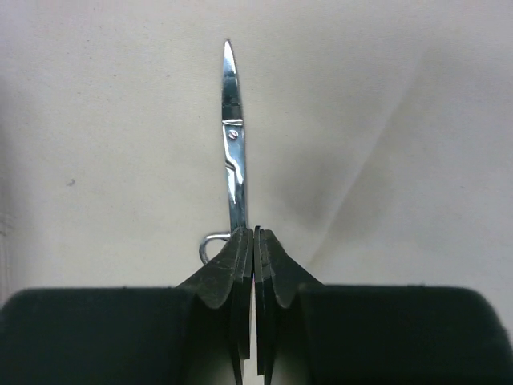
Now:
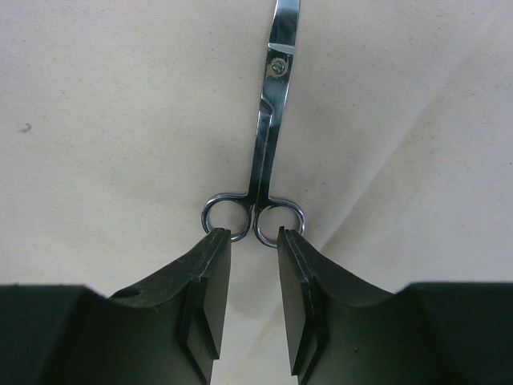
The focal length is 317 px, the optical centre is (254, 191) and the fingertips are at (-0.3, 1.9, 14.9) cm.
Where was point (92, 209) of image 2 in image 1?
[121, 240]
